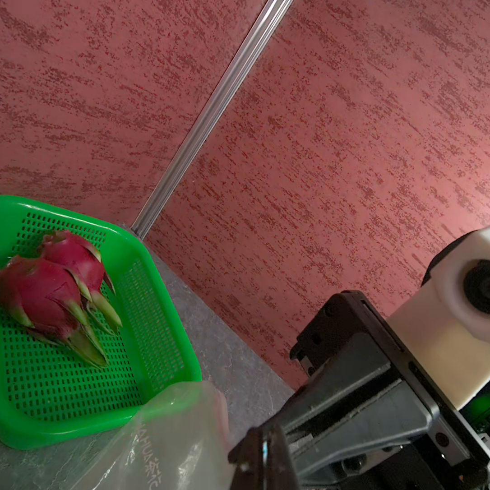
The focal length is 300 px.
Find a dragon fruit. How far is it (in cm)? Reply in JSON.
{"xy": [37, 288], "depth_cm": 40.4}
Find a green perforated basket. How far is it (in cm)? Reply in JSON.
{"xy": [52, 399], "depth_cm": 39.6}
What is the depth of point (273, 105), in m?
0.748
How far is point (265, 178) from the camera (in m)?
0.783
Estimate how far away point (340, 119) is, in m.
0.716
